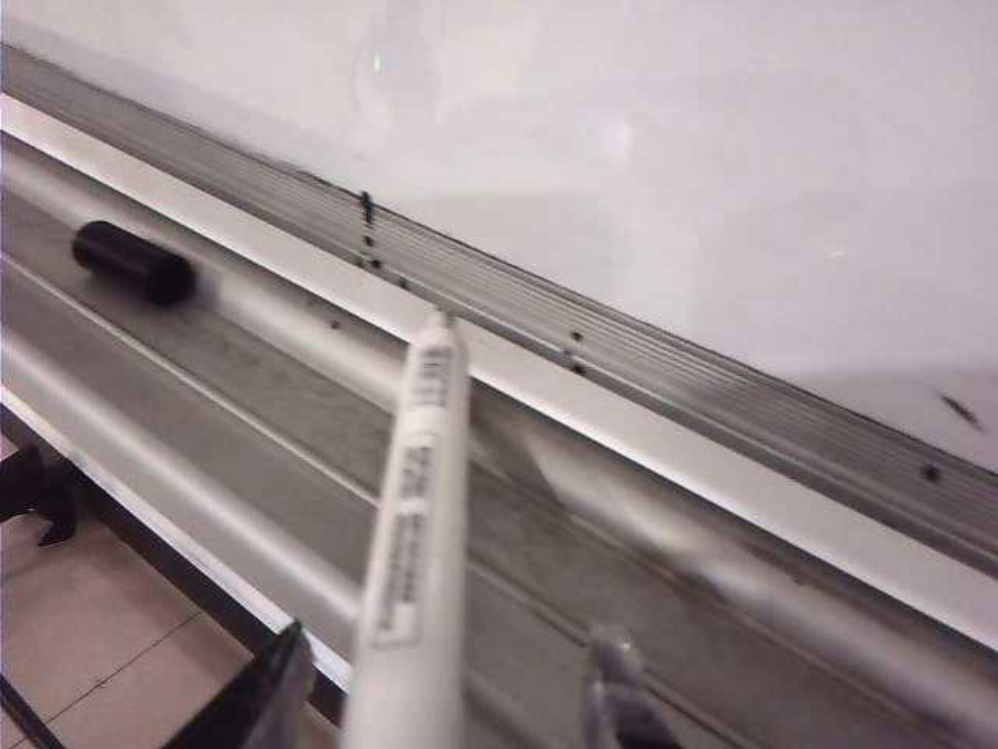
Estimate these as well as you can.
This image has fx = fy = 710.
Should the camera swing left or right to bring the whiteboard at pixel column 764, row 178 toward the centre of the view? right
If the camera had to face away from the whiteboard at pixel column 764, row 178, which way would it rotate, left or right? left
